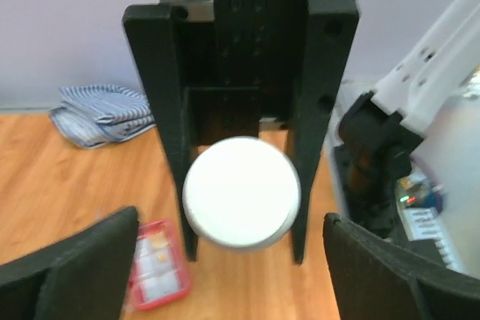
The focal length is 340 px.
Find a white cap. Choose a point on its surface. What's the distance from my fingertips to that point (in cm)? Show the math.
Where the fingertips would meet: at (227, 216), depth ≈ 14.9 cm
White cap: at (242, 183), depth ≈ 12.2 cm
Forward = object depth − fingertip depth = 12.2 − 14.9 = -2.7 cm
Right of the fingertips ≈ 0.5 cm
Down from the fingertips ≈ -1.5 cm
Total distance = √(forward² + right² + down²) = √((-2.7)² + 0.5² + (-1.5)²) = 3.1 cm
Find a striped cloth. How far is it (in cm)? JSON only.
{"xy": [94, 117], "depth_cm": 60.1}
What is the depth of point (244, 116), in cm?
19.7
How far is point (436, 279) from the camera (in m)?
0.07
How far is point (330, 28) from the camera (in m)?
0.14
